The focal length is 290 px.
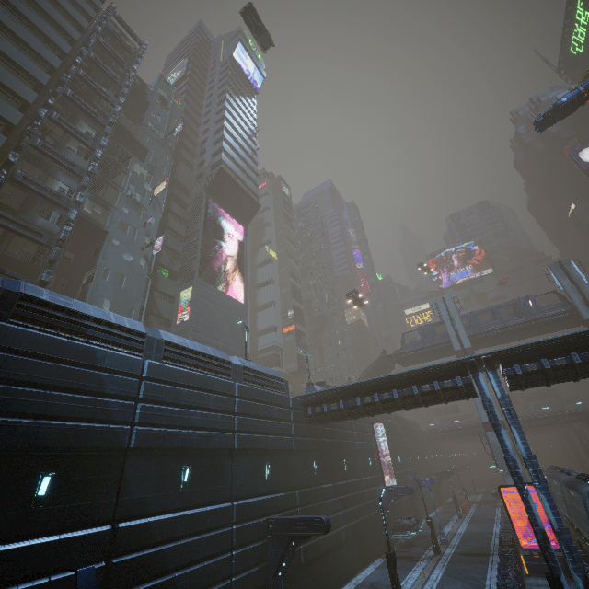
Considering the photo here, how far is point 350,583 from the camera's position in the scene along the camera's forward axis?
2072 centimetres

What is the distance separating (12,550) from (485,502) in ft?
210

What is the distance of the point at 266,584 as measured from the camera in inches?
590

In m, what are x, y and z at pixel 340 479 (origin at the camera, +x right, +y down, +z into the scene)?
(3.94, 15.72, 24.97)

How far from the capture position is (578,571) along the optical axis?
1301cm

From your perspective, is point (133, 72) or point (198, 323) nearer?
point (198, 323)

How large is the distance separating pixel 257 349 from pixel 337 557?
43.2m

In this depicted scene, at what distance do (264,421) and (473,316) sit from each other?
35.8m

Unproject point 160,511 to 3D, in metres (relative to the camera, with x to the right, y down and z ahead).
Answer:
(-5.40, 8.74, 11.88)

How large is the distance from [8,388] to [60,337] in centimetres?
220

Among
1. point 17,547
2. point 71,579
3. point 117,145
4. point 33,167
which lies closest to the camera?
point 17,547

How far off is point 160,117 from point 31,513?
4688 centimetres

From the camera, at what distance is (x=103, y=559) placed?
32.3 ft

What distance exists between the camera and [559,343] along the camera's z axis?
1739cm

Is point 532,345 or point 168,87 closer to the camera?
point 532,345

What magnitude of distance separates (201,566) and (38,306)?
12.4 m

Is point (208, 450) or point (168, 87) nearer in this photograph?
point (208, 450)

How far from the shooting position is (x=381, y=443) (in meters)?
35.6

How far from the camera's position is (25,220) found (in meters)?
22.5

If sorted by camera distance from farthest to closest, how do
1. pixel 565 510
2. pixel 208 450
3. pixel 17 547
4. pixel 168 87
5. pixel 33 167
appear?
1. pixel 168 87
2. pixel 565 510
3. pixel 33 167
4. pixel 208 450
5. pixel 17 547

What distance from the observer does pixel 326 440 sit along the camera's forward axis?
81.0 ft

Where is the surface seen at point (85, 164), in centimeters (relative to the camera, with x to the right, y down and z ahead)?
(-2036, -1266, 2864)

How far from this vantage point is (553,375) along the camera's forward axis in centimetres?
1631
